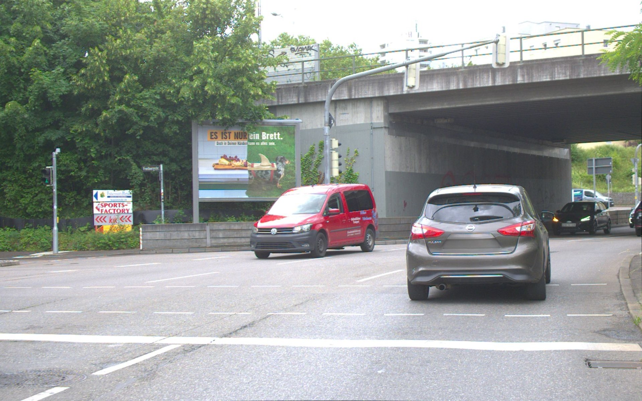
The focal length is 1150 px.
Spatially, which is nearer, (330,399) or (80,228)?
(330,399)

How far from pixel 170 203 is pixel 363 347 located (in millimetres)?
30796

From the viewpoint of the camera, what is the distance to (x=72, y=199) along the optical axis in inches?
1646

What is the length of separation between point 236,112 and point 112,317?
1006 inches

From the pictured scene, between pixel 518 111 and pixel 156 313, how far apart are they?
3387 cm

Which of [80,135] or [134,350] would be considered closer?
[134,350]

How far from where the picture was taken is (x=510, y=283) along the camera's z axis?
13.8 metres

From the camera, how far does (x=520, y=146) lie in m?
56.7

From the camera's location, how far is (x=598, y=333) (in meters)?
11.5

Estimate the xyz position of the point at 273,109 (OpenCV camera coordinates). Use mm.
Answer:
(-1573, -2996, 39772)

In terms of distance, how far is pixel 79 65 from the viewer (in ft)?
133

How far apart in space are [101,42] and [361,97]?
1048 cm

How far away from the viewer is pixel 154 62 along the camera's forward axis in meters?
40.0

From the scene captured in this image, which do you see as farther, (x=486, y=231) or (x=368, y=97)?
(x=368, y=97)

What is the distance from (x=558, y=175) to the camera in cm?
6177

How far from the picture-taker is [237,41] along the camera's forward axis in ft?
134

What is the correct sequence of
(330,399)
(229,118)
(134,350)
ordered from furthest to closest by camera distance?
(229,118) > (134,350) > (330,399)

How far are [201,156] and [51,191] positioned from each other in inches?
218

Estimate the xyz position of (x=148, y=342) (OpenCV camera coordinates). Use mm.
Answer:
(-1656, 1408, 11128)

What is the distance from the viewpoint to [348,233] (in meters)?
28.7

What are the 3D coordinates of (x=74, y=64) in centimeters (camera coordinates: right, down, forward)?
(-862, -460, 4034)

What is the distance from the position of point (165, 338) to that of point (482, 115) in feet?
121

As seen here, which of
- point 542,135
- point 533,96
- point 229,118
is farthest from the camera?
point 542,135
